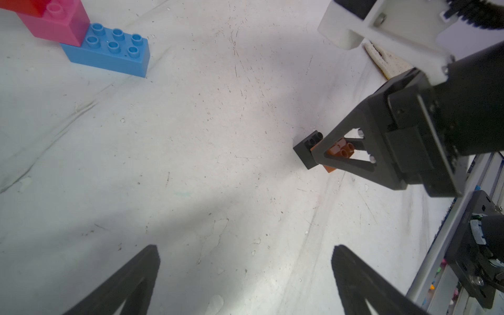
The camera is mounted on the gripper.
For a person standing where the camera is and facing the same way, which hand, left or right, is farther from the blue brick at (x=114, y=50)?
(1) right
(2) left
1
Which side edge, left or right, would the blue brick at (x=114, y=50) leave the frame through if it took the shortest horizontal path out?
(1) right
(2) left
2
